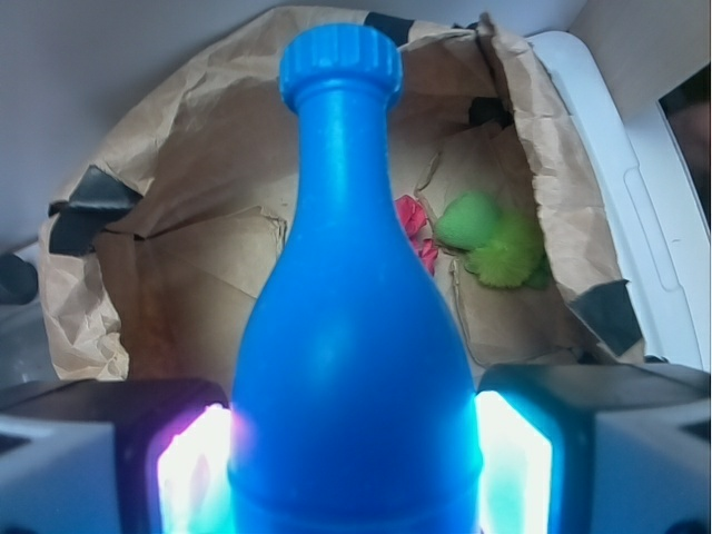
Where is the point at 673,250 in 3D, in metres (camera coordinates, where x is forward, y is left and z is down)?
(0.223, -0.221, -0.014)

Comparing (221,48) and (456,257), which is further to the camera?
(456,257)

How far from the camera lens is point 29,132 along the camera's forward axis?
7.25 inches

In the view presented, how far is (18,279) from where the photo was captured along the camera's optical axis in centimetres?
26.3

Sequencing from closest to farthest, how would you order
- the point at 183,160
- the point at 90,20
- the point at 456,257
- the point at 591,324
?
the point at 591,324
the point at 90,20
the point at 183,160
the point at 456,257

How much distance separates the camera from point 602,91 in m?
0.228

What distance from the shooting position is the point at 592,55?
0.226 metres

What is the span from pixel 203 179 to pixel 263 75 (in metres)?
0.093

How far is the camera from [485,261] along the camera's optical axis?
0.210 m

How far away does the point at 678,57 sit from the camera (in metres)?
0.164

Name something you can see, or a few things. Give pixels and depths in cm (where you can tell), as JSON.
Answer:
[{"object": "blue bottle", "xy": [353, 334]}, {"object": "green fuzzy toy", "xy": [495, 238], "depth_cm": 20.4}]

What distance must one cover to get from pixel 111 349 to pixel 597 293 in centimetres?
18.3

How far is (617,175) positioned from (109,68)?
0.301 metres

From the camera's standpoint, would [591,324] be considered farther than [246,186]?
No

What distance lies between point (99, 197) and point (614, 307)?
19.6 centimetres

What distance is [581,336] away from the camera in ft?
0.637

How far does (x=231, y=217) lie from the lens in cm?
24.7

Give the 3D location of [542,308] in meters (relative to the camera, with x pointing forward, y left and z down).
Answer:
(0.224, -0.127, 0.022)
